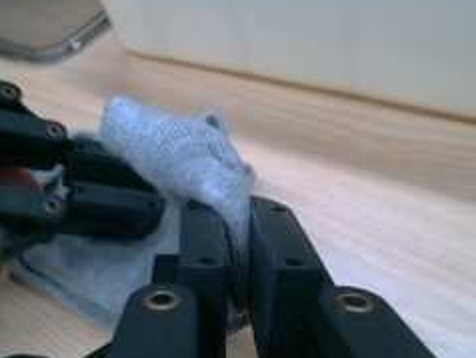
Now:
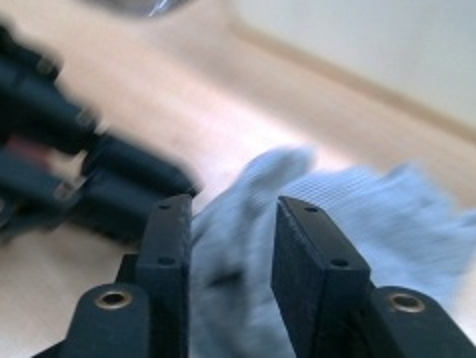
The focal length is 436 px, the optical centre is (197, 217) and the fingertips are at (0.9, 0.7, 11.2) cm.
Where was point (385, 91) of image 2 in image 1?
[238, 72]
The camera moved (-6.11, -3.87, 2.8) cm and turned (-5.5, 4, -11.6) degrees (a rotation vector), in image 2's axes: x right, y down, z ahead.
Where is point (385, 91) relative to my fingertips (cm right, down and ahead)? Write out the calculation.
In image 1: (238, 72)
Lens distortion: small
Corrected for the turn = (238, 72) rotated by (5.5, -4, 11.6) degrees = (242, 34)
Parallax in x = 242 - 385 = -143 px
Pixels from centre = 242 - 197 = 45 px
Depth = (focal length * move right - pixels from centre * move ahead) / parallax = (436 * (-6.11) - 45 * 2.8) / (-143) = (-2663.96 - 126) / (-143) = -2789.96 / (-143) = 19.5 cm
Right of the camera = (x - centre x) * depth / focal length = (385 - 197) * 19.5 / 436 = 8.4 cm
Down from the camera = (y - centre y) * depth / focal length = (91 - 217) * 19.5 / 436 = -5.6 cm
From the fingertips = (right, down, depth) - fingertips = (8.4, -5.6, 19.5) - (0.9, 0.7, 11.2) = (7.5, -6.3, 8.3) cm
Would the fingertips close on that exact spot? no
